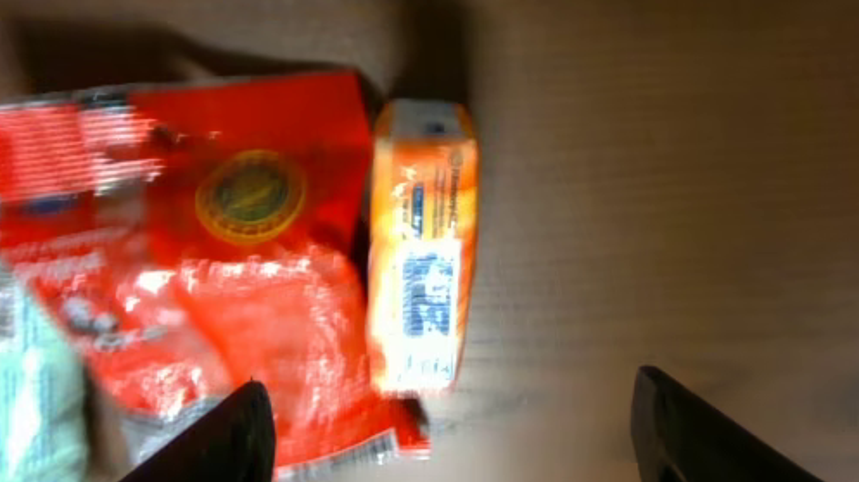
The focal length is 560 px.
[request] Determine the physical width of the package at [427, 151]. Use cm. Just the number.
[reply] 2.7
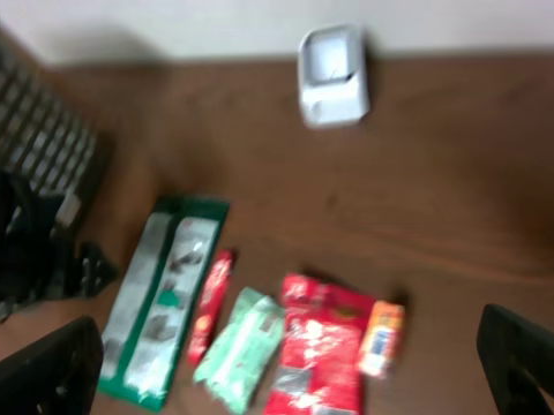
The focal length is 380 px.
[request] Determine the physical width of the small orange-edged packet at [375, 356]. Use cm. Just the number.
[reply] 3.2
